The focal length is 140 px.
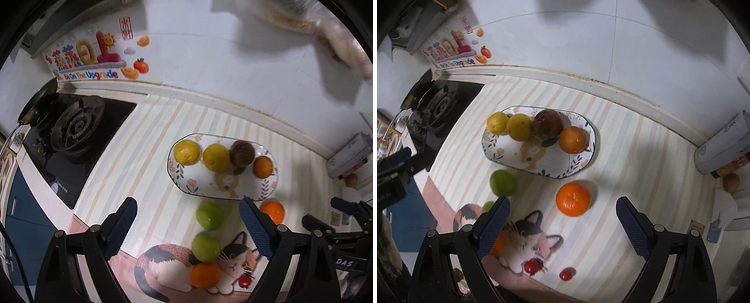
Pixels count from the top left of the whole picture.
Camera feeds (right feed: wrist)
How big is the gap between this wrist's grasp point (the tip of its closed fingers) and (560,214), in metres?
0.166

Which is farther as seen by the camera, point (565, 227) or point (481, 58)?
point (481, 58)

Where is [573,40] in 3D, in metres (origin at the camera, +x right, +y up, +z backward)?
(0.025, 0.262, -0.242)

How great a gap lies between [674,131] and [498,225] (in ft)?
1.435

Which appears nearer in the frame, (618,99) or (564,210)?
(564,210)

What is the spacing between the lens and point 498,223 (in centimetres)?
8.7

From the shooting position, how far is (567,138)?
0.268 meters

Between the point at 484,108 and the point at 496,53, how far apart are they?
0.204 metres

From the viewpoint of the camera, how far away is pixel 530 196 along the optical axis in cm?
29.5

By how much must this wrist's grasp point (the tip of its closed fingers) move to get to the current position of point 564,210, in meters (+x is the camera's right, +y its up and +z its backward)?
(0.003, -0.053, -0.110)

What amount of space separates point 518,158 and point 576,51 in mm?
288

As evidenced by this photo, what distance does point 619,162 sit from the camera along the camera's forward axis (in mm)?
299

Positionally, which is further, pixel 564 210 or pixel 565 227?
pixel 565 227

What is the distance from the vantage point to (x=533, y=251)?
254 millimetres

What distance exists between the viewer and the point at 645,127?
0.319 meters

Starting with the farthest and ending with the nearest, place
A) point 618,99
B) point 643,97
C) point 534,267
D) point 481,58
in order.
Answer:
point 481,58, point 618,99, point 643,97, point 534,267

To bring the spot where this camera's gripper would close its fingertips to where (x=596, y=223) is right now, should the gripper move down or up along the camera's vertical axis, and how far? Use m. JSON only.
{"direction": "down", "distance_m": 0.094}

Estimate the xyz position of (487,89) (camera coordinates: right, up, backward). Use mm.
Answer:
(-277, 255, -438)

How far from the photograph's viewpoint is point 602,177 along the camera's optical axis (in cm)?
29.3

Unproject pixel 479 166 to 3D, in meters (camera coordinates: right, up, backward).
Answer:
(-0.217, -0.020, -0.335)

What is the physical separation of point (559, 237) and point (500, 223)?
208mm

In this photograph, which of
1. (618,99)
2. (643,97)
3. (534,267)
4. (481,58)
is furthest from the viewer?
(481,58)

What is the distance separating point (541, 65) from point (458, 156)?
14.56 inches

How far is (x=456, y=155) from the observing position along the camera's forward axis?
35.8 centimetres

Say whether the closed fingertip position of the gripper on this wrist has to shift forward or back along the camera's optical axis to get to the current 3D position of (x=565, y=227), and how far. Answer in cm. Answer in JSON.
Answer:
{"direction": "forward", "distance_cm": 13.7}

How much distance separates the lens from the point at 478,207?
29.8 cm

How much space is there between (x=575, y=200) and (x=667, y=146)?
0.894 feet
